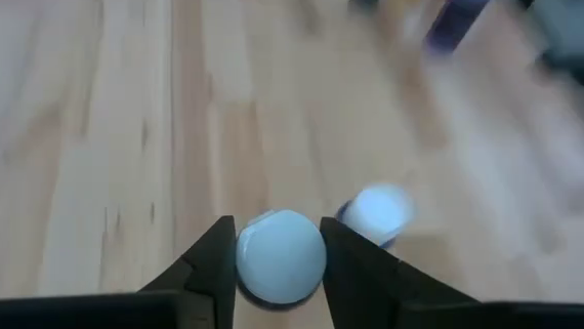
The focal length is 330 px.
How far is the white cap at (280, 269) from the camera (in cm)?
8.9
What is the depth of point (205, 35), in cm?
35.6
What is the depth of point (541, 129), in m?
0.31
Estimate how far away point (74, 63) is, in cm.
33.4
